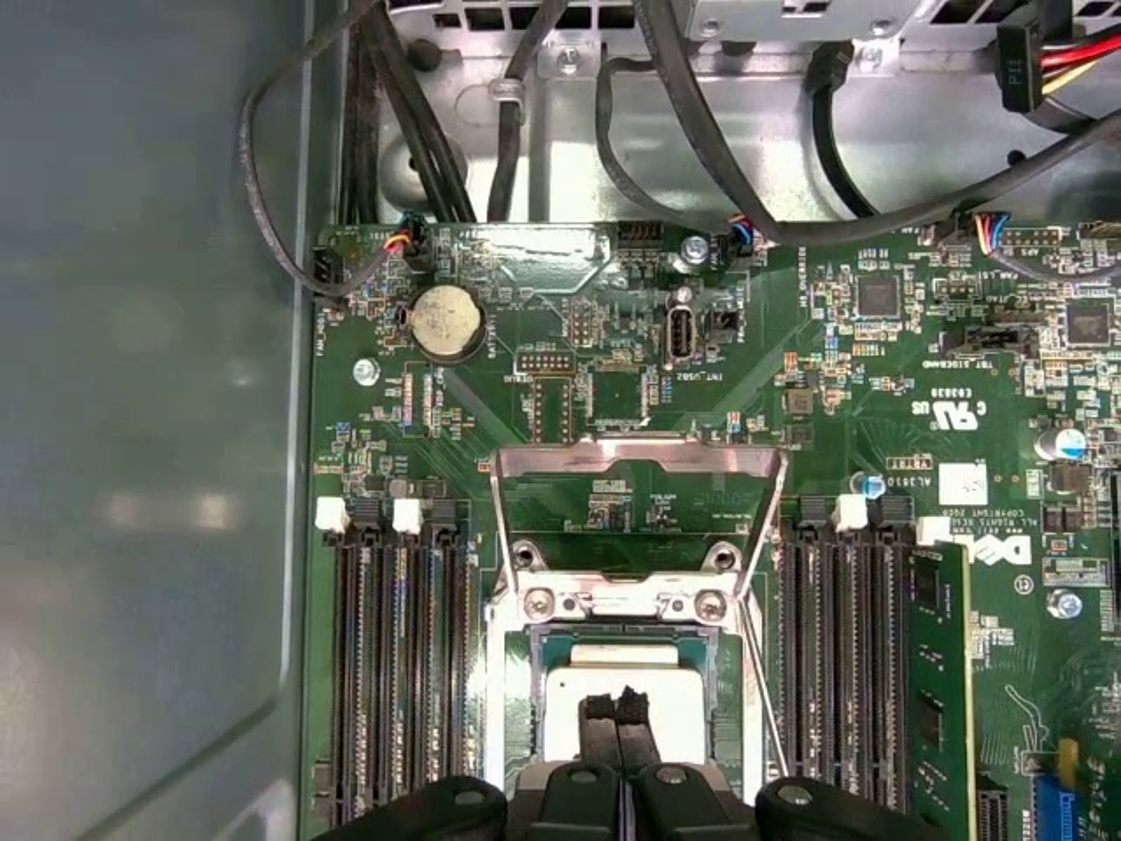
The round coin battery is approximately 23 millimetres in width.
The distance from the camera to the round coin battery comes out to 195 millimetres.
